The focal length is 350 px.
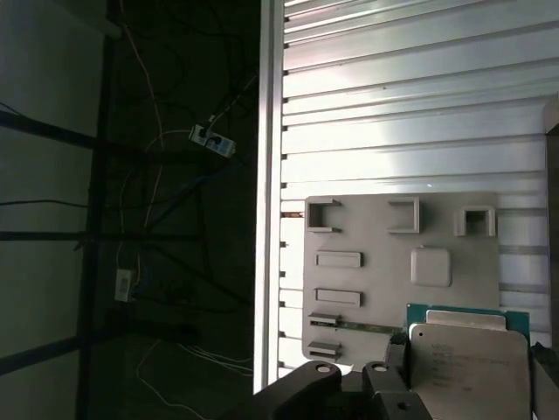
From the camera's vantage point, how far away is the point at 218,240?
1263 mm

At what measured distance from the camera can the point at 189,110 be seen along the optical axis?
1351mm

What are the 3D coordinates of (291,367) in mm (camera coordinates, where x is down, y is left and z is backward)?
(184, -16, -422)

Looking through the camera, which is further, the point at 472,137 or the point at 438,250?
the point at 472,137

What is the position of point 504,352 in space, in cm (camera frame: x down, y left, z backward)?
(5.5, -9.2, -14.0)

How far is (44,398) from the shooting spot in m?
1.245

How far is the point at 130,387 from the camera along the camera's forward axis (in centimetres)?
136.7

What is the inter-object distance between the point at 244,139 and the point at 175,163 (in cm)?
30.8

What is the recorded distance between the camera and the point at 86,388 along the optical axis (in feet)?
4.544

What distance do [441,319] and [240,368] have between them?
1.166m

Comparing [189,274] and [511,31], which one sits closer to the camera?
[511,31]

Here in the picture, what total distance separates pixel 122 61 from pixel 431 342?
171.2cm

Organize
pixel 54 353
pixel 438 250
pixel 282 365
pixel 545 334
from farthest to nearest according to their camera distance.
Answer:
pixel 54 353
pixel 282 365
pixel 545 334
pixel 438 250

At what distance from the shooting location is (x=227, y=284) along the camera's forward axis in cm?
123.6

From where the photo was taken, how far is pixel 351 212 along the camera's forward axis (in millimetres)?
406

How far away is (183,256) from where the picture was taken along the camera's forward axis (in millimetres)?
1313

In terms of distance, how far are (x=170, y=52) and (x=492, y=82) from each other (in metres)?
1.349

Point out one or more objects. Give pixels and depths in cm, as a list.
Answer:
- cpu (467, 363): 14.2 cm
- grey plastic tray (385, 262): 38.8 cm
